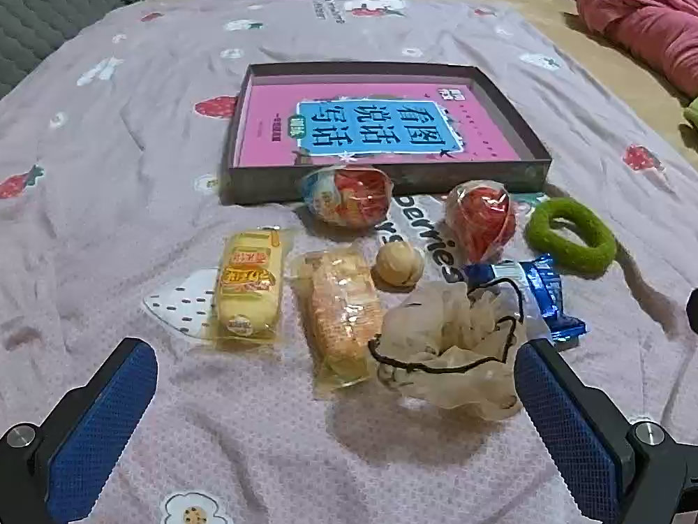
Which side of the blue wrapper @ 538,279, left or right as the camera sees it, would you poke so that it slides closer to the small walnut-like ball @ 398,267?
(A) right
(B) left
A
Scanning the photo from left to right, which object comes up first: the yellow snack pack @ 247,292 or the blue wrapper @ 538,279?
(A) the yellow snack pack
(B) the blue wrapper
A
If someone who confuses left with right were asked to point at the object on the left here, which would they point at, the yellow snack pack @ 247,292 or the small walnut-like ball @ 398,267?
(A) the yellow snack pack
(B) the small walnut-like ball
B
